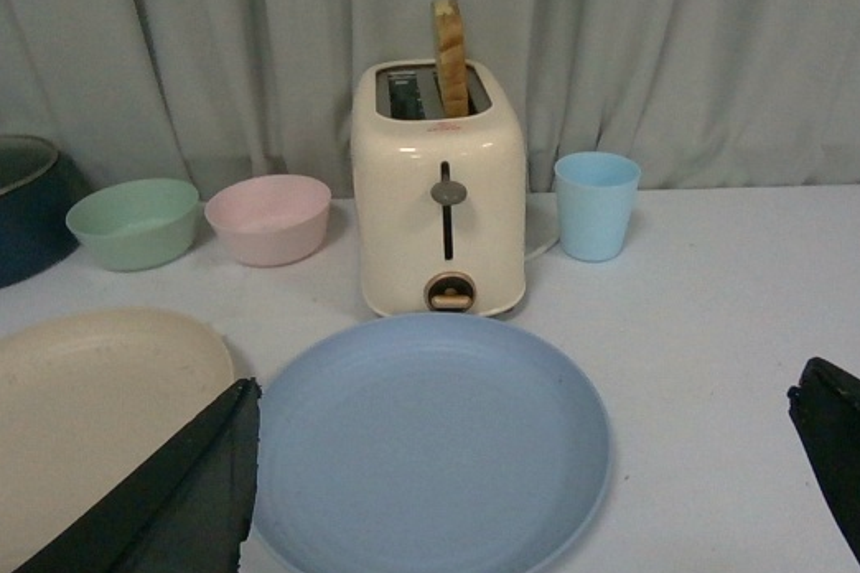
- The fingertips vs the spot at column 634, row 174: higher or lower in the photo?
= lower
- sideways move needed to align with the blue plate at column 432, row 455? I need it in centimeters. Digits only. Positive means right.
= -1.8
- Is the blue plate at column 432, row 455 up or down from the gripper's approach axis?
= down
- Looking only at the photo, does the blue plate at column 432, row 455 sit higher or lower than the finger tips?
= lower
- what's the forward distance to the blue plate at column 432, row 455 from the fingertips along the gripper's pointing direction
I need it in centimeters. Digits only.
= 21.2
